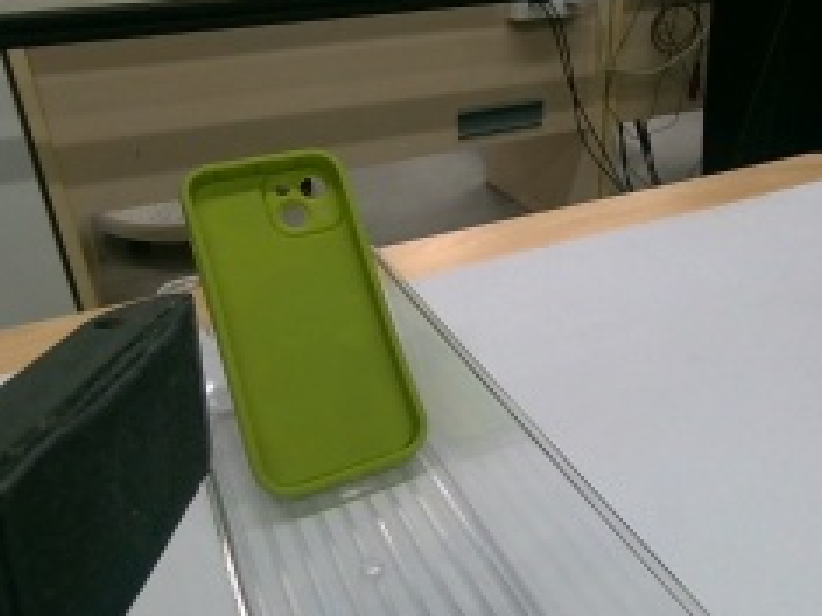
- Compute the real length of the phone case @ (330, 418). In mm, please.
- 152 millimetres
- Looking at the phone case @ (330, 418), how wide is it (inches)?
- 3.0 inches
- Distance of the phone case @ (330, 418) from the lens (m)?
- 0.326 metres
